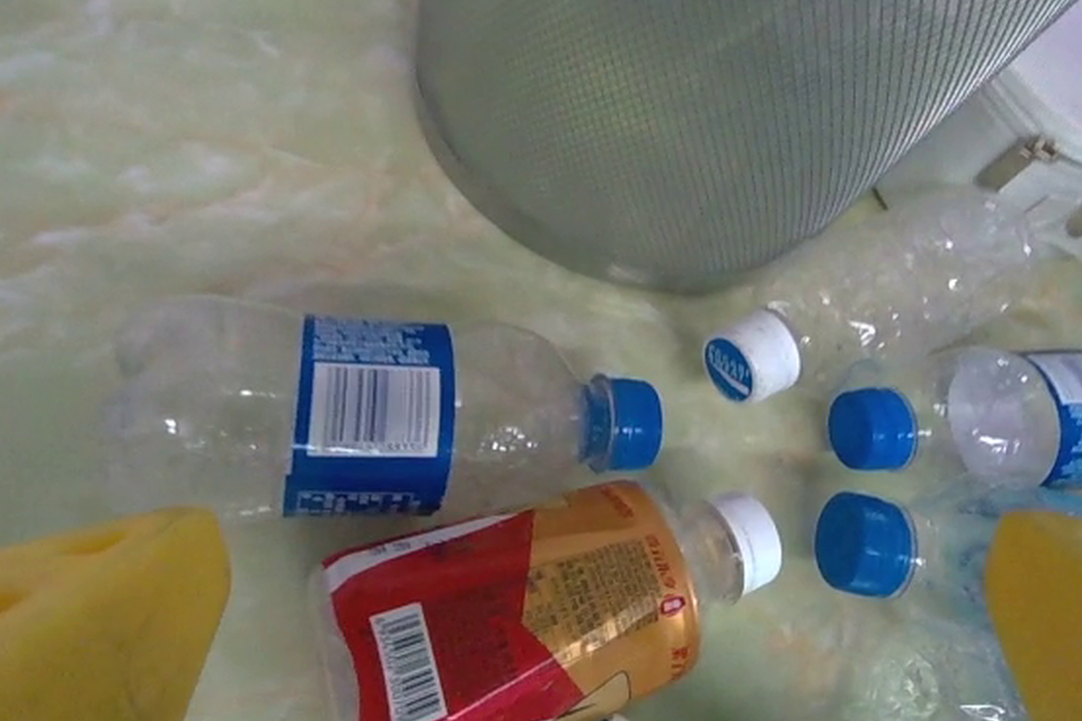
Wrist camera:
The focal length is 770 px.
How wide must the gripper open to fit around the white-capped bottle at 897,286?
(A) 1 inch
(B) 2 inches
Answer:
(B) 2 inches
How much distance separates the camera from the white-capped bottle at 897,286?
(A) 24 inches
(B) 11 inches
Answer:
(B) 11 inches
